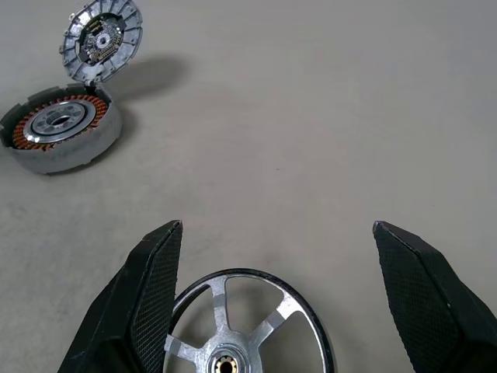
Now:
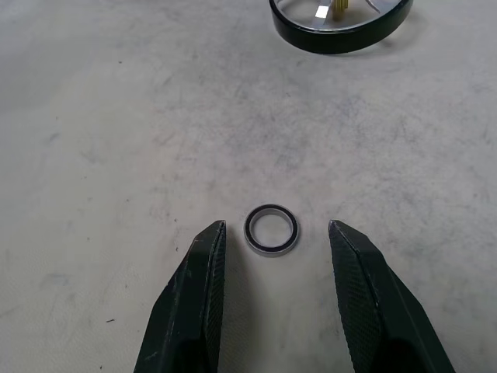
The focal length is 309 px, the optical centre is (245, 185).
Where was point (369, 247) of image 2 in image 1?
on the gripper
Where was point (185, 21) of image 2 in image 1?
[21, 222]
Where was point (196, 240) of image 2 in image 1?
on the gripper
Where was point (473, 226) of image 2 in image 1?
out of view
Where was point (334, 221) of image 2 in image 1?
on the gripper
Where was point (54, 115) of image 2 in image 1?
out of view
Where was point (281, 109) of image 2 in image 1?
hidden
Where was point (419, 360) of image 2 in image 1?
on the gripper
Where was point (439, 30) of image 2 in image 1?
[247, 205]
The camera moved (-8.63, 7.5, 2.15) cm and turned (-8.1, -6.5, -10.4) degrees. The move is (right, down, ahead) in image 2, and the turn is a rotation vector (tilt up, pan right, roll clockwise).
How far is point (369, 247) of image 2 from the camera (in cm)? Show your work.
Match in image 1: it moves with the camera, so can't triangulate
Estimated depth: about 7.8 cm
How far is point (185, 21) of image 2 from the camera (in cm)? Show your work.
Match in image 1: (21, 222)
Lens distortion: small
Without the rotation = (21, 222) rotated by (8.1, 6.5, 10.4) degrees = (71, 142)
Disparity in y = 142 - 21 = 121 px
Pixels from centre = 142 - 185 = -43 px
Depth = (focal length * move down - pixels from centre * move ahead) / disparity = (309 * 7.5 - (-43) * 2.15) / 121 = (2317.5 - (-92.45)) / 121 = 2409.95 / 121 = 19.9 cm
